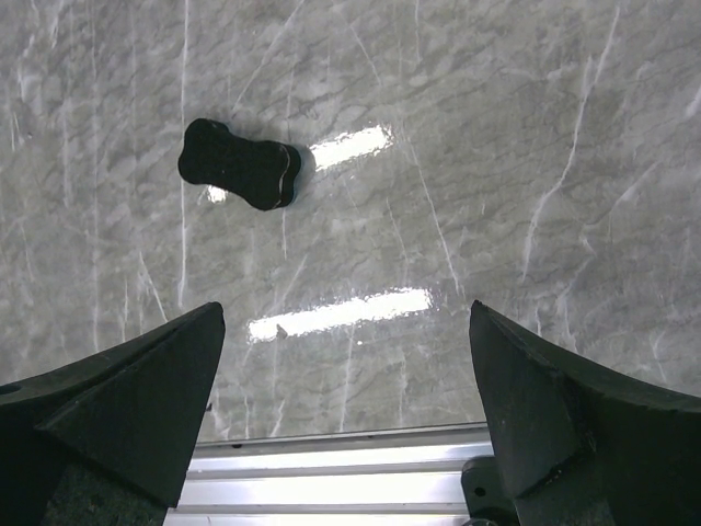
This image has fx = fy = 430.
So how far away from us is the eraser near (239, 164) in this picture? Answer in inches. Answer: 9.6
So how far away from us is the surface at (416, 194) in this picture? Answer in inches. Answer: 9.3
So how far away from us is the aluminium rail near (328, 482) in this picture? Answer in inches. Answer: 11.5
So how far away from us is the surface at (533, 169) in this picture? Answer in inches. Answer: 8.5
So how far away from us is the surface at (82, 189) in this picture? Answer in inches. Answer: 12.3
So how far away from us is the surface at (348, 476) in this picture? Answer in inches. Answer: 11.2
